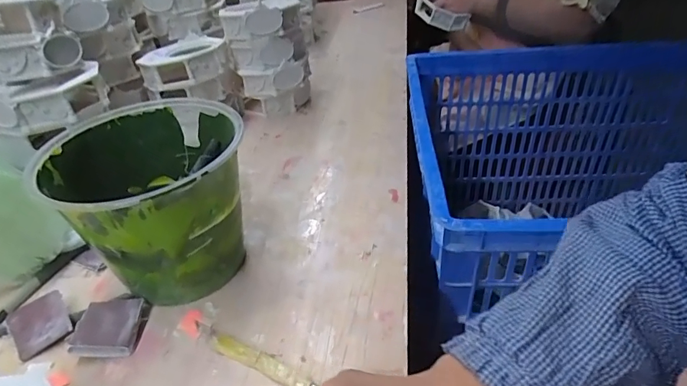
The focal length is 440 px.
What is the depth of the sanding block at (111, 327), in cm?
37.1
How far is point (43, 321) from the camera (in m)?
0.37
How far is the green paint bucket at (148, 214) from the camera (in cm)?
39.9
